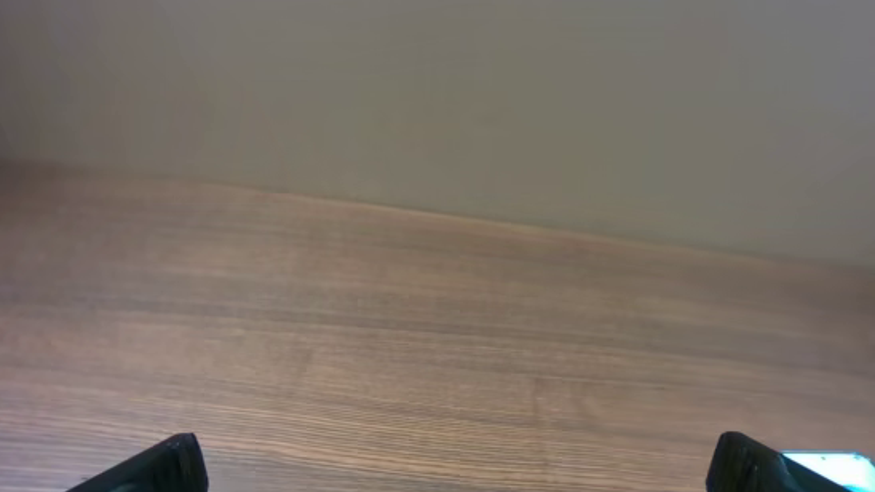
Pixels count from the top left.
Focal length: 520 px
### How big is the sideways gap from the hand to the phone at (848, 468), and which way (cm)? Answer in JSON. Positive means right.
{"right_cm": 25.7}

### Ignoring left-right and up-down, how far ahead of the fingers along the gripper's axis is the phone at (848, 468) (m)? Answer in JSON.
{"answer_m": 0.179}

